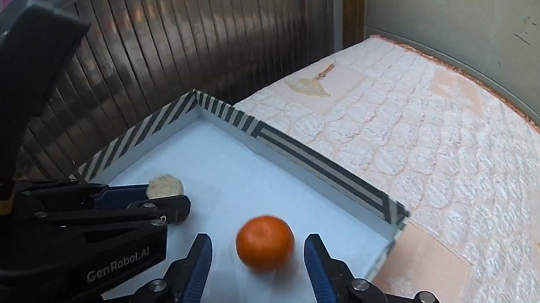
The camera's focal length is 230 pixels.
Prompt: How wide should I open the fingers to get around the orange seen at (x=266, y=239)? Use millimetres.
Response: 32 mm

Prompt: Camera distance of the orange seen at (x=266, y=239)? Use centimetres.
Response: 12.2 cm

